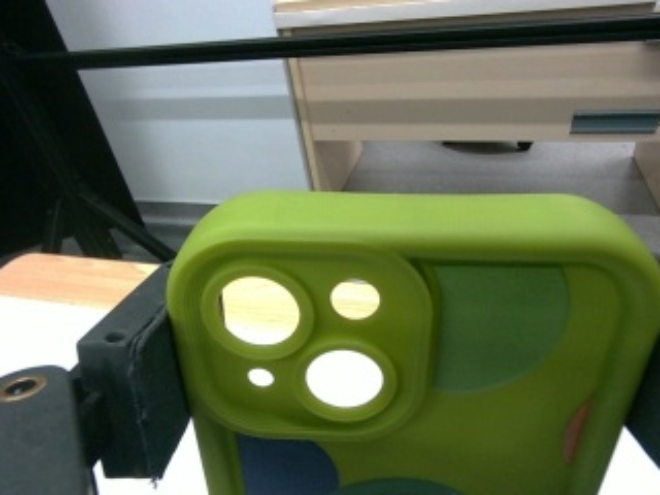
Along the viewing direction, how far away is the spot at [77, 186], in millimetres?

Roughly 1487 mm.

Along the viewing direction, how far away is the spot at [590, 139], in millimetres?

Roughly 1214 mm.

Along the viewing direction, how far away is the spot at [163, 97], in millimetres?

Roughly 1520 mm.

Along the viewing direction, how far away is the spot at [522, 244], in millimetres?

Roughly 67 mm.

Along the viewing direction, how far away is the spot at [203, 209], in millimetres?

Roughly 1776 mm.

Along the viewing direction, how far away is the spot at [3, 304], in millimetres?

Roughly 515 mm.

